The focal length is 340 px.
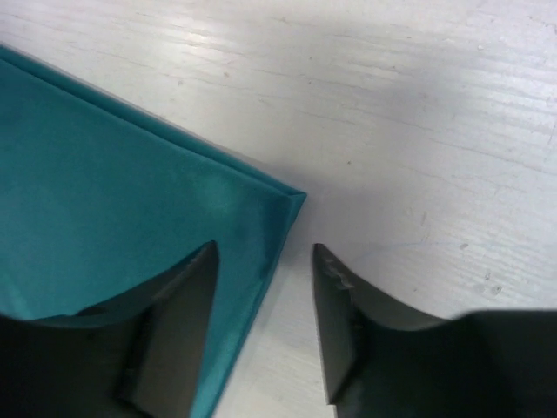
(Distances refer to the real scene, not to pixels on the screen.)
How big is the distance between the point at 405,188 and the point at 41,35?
206 mm

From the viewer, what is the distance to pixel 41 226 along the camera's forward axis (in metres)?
0.230

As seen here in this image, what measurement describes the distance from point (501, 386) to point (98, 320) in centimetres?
6.6

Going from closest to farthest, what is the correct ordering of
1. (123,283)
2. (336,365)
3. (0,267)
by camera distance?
(336,365)
(123,283)
(0,267)

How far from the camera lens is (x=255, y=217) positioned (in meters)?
0.167

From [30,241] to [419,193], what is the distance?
0.838 feet

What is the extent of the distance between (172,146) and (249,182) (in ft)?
0.150

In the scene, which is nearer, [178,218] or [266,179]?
[266,179]

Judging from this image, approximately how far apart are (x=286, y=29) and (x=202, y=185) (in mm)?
82

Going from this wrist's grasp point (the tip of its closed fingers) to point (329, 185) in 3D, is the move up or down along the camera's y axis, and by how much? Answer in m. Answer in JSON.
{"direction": "up", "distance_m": 0.029}

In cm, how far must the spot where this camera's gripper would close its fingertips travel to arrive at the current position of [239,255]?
3.1

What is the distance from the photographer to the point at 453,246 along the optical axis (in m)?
0.140

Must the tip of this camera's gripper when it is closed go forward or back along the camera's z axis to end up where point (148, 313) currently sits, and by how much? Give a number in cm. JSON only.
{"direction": "back", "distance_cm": 7.5}

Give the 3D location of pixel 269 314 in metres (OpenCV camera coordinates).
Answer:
(-0.005, 0.054, 0.183)

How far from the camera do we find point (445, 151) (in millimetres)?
131

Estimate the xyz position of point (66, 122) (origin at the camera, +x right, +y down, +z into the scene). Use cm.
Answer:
(-12.3, -5.3, 19.5)

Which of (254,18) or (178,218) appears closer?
(254,18)

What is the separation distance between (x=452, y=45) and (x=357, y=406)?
0.397 feet

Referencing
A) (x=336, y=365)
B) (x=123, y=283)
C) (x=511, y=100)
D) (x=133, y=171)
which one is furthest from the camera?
(x=123, y=283)

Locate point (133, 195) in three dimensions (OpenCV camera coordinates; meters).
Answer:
(-0.082, -0.011, 0.192)

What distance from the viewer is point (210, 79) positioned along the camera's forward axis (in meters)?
0.157

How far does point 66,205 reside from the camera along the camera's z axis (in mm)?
214

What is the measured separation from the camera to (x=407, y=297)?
0.153m

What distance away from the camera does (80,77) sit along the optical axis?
183mm

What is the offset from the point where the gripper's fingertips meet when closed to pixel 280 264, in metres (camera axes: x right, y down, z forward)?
(0.007, 0.009, 0.022)

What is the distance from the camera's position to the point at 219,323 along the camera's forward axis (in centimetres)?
19.6
